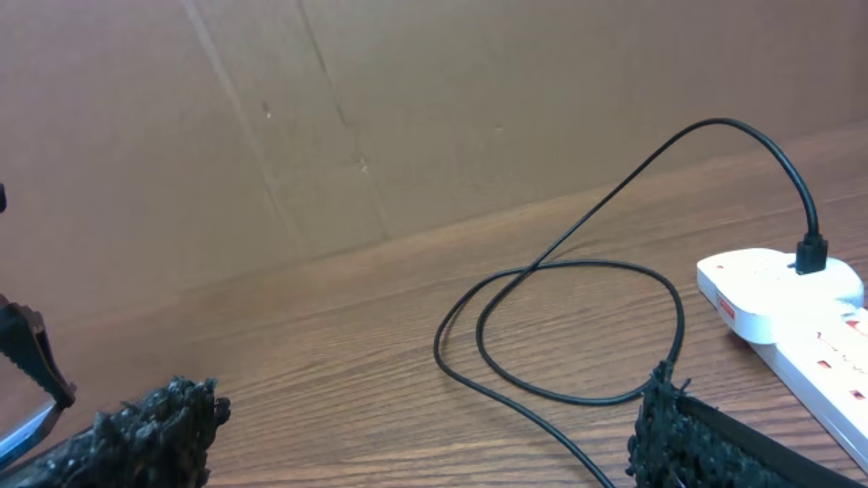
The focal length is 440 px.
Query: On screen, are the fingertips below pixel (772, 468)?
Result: No.
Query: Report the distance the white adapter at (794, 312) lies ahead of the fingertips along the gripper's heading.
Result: 14.9 cm.
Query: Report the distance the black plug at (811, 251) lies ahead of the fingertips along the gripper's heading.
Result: 16.3 cm.
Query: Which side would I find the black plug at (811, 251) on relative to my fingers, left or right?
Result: I'd say right.
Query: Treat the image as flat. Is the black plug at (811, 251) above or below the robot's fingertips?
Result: The black plug at (811, 251) appears above the robot's fingertips in the image.
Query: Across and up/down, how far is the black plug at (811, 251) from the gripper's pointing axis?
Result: The sideways and vertical offset from the gripper's axis to the black plug at (811, 251) is 22.5 cm to the right and 4.1 cm down.
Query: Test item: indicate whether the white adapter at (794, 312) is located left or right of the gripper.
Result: From what I can see, right.
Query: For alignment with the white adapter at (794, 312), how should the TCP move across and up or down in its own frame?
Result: Go 21.6 cm to the right and 7.5 cm down.
